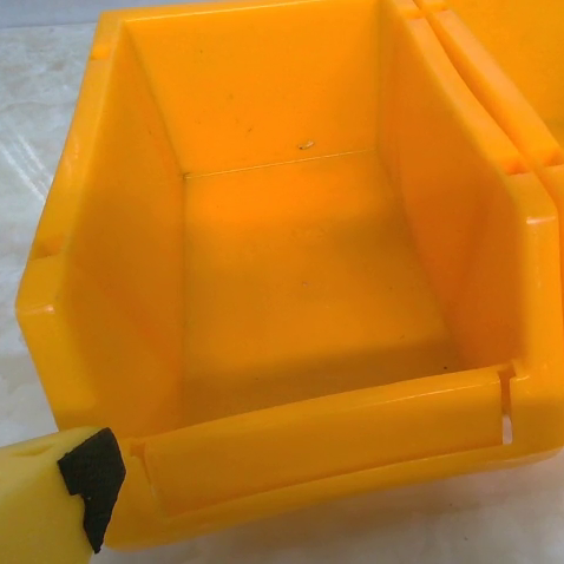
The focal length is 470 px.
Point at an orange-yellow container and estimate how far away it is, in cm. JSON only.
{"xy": [292, 280], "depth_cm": 19.5}
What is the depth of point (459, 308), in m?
0.161
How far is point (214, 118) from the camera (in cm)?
21.3
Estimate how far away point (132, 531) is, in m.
0.113
